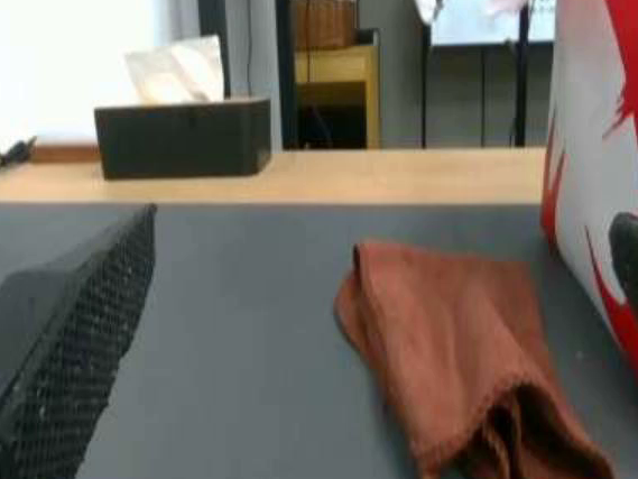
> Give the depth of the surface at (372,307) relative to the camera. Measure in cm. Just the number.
33.9
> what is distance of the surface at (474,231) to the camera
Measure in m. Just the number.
0.527
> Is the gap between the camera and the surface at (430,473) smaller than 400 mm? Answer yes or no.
yes
